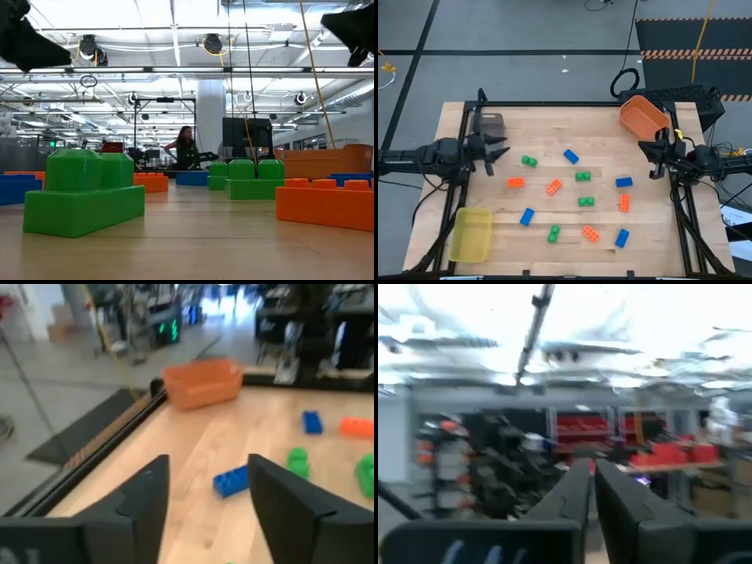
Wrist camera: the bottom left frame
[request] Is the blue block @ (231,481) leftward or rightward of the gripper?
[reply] Confirmed: right.
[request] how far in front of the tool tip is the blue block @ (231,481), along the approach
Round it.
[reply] 23 cm or so.
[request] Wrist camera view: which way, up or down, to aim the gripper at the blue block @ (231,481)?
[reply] It has to go down to point at the blue block @ (231,481).
